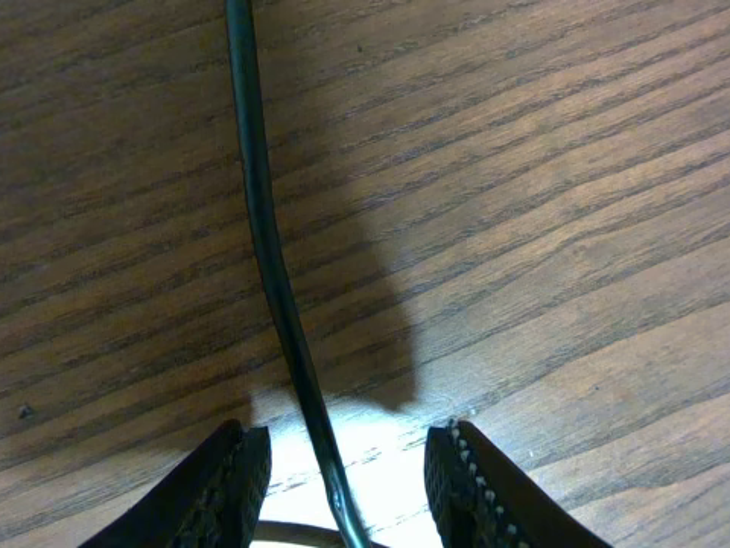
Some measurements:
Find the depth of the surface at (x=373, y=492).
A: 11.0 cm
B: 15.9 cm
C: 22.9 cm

A

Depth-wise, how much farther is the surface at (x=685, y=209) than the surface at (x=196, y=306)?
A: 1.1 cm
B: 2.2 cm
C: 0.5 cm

B

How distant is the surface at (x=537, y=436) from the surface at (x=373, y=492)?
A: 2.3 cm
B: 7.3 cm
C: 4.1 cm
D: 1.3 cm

C

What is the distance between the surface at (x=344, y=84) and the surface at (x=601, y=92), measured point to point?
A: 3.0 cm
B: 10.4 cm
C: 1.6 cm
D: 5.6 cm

D

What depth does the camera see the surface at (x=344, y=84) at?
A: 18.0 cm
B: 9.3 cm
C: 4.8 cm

B

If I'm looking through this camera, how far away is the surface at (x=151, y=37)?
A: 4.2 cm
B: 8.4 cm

B

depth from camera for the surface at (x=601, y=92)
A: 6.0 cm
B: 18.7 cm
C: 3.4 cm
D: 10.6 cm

D

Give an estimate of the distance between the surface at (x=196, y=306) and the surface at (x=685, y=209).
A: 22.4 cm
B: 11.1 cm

B

